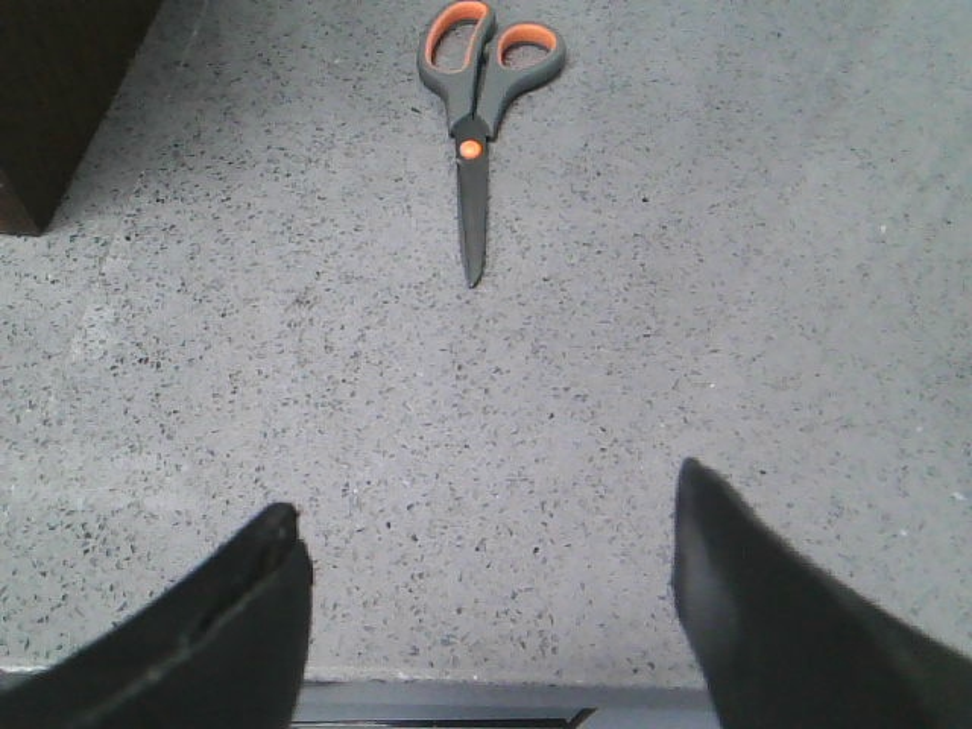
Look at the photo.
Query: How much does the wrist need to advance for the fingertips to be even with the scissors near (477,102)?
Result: about 12.1 in
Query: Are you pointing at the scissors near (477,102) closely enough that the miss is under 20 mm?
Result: no
